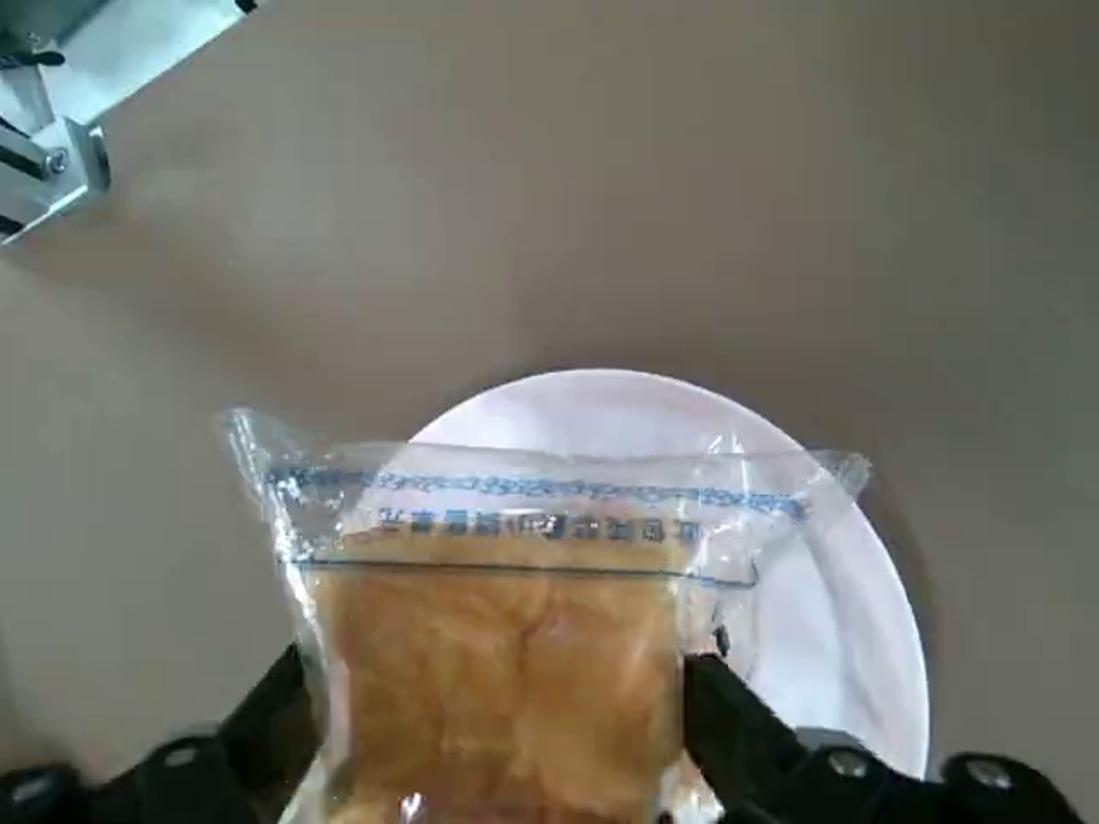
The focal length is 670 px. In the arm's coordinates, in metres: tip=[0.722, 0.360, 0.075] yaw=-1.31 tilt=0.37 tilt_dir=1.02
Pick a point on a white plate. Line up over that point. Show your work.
White plate: pixel (842, 653)
Going straight down, the gripper lands at: (515, 647)
Offset right in the image ~ 0.078 m
Offset up in the image ~ -0.009 m
Image right, in the arm's axes = (cos(yaw), sin(yaw)) = (cos(-1.31), sin(-1.31)) = (0.258, -0.966)
Image up, in the arm's axes = (-sin(yaw), cos(yaw)) = (0.966, 0.258)
Move = offset right * image right + offset up * image up = 0.078 * (0.258, -0.966) + (-0.009) * (0.966, 0.258) = (0.011, -0.078) m
Target = tip + move = (0.722, 0.360) + (0.011, -0.078) = (0.733, 0.282) m
Distance to move = sqrt(0.011**2 + (-0.078)**2) = 0.079 m
Lined up before moving (within 0.02 m)? 0.079 >= 0.02, so no
